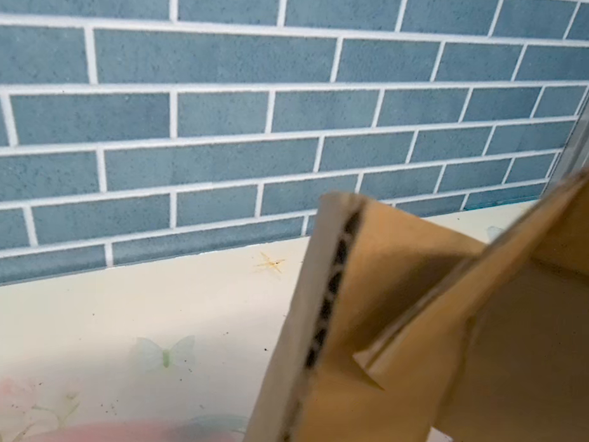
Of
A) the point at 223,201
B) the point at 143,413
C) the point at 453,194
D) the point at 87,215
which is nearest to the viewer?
the point at 143,413

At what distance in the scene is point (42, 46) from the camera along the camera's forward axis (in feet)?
0.971

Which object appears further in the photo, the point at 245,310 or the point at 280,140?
the point at 280,140

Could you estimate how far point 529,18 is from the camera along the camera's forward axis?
0.539 metres

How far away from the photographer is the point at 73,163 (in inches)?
13.24

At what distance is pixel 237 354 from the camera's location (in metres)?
0.286

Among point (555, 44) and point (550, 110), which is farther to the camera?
point (550, 110)

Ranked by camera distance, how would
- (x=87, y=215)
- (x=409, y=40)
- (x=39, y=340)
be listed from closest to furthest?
(x=39, y=340)
(x=87, y=215)
(x=409, y=40)

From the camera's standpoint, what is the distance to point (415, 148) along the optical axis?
536mm

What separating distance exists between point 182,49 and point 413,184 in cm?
32.5

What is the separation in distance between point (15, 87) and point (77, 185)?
0.081 metres

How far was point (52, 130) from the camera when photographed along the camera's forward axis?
319 mm

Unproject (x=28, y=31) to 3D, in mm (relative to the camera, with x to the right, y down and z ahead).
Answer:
(-185, -121, 288)

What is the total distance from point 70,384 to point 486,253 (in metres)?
0.244

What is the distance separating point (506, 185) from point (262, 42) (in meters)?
0.433

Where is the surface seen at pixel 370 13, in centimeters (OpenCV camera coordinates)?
(6.4, -17.1, 42.8)

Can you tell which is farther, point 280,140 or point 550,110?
point 550,110

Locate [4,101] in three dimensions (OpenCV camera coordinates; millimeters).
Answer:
(-211, -81, 295)

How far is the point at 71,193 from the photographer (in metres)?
0.345

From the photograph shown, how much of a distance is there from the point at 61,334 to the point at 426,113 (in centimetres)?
43.1

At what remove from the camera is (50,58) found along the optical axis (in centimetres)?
30.1

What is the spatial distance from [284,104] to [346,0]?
94mm

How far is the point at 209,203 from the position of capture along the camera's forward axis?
0.420m
